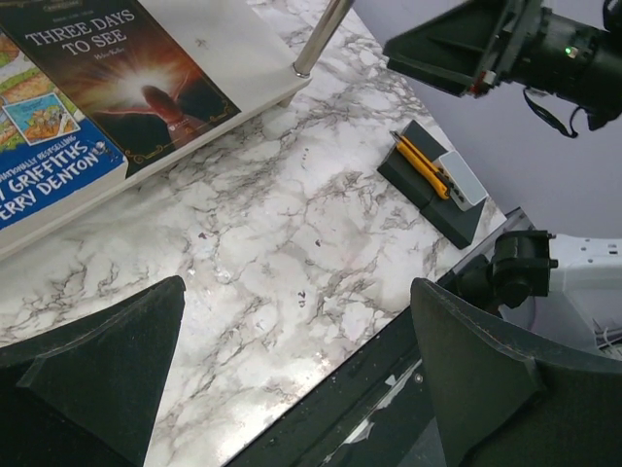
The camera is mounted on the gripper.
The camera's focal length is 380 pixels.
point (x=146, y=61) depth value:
40.1 cm
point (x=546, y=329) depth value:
67.1 cm
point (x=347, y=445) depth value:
40.7 cm
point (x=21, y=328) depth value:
31.6 cm
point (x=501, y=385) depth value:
7.8 cm
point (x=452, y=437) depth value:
10.6 cm
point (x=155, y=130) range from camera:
37.4 cm
